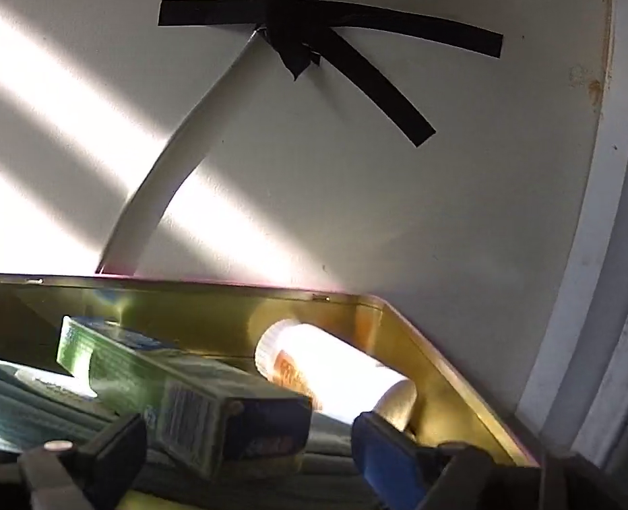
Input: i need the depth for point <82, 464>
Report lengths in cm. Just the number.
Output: 8.9
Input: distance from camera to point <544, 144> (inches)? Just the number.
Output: 13.8
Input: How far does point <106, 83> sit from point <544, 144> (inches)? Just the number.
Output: 12.4
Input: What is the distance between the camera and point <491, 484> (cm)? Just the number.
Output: 8.2
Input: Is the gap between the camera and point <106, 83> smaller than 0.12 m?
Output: no
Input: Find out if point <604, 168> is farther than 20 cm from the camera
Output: yes
